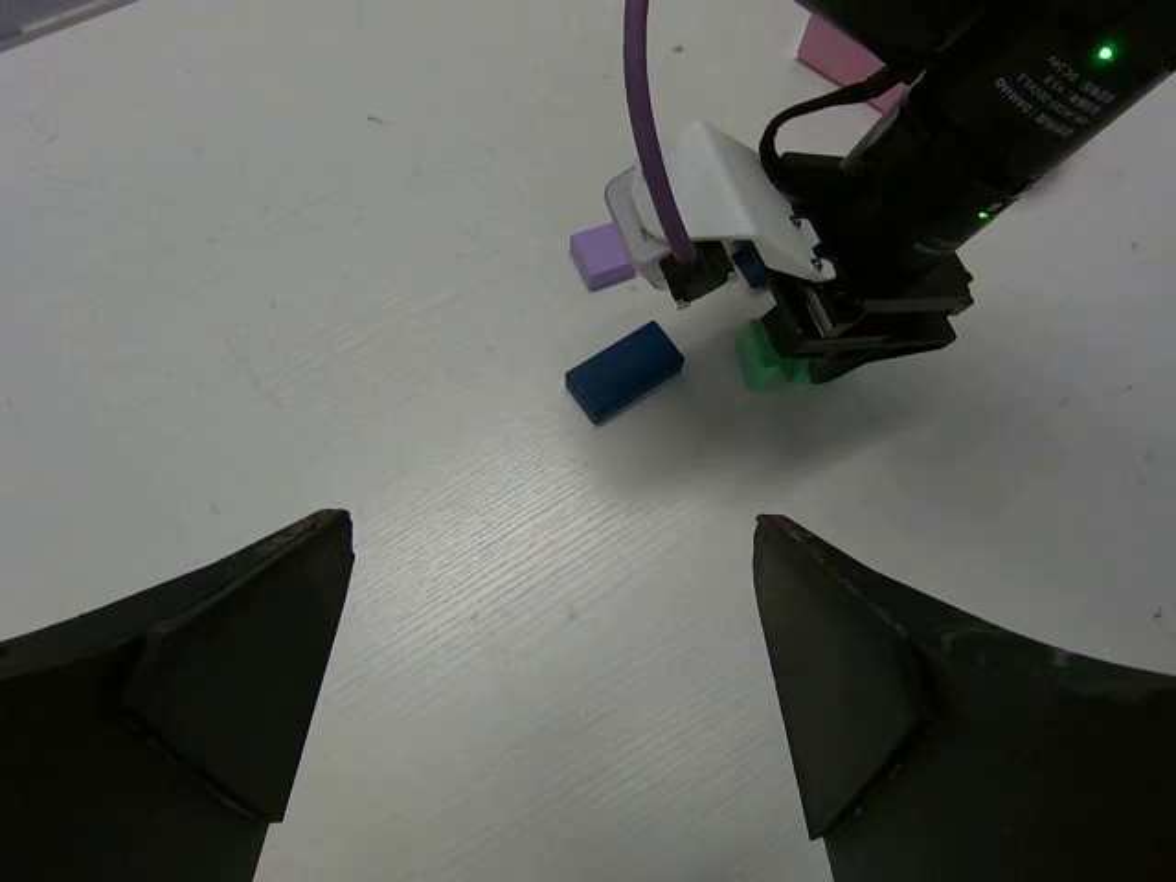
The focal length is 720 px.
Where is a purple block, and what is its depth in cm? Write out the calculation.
Pixel: (598, 248)
Opposite edges: (589, 230), (611, 283)
Apparent span = √((611 − 589)² + (283 − 230)²) = 57 px
Real span ≈ 3.3 cm
Depth = focal length × real span / apparent span = 720 × 3.3 / 57 = 41.7 cm
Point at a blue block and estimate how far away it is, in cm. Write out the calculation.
Pixel: (638, 362)
Opposite edges: (578, 401), (672, 340)
Apparent span = √((672 − 578)² + (401 − 340)²) = 112 px
Real span ≈ 6.2 cm
Depth = focal length × real span / apparent span = 720 × 6.2 / 112 = 39.9 cm
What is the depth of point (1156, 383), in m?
0.41
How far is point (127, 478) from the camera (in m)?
0.37
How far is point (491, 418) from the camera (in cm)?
39.0
